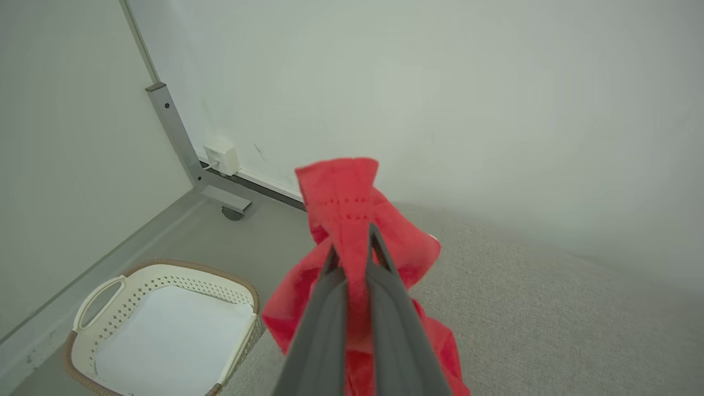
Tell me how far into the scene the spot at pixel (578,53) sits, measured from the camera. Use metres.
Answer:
0.314m.
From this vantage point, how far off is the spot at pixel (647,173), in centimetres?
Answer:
The spot at pixel (647,173) sits about 34.9cm away.
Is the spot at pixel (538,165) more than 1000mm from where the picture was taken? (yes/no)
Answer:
no
